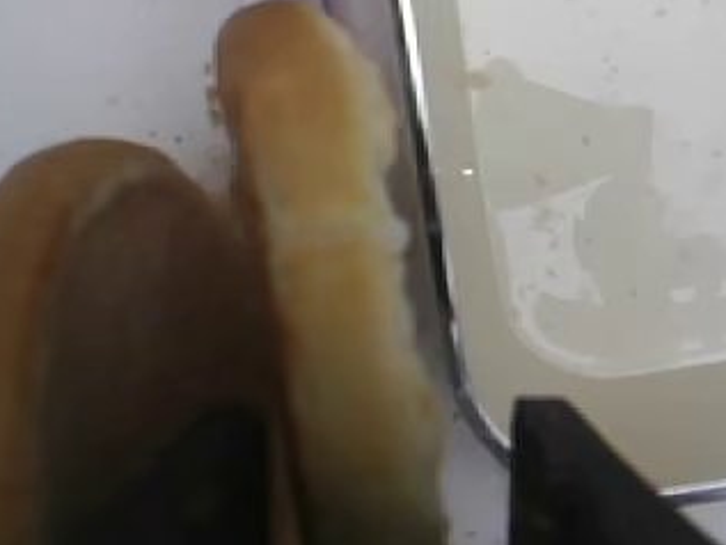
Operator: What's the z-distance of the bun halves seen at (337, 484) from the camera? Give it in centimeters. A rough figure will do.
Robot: 10 centimeters.
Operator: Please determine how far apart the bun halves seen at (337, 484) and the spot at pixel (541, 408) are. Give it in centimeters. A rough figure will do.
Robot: 3 centimeters.
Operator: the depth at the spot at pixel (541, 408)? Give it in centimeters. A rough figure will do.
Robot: 11 centimeters.
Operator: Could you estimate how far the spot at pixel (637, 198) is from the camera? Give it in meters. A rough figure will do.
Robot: 0.18 meters.
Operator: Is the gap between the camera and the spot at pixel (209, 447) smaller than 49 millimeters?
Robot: Nope.
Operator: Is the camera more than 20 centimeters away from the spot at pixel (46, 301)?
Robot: Nope.
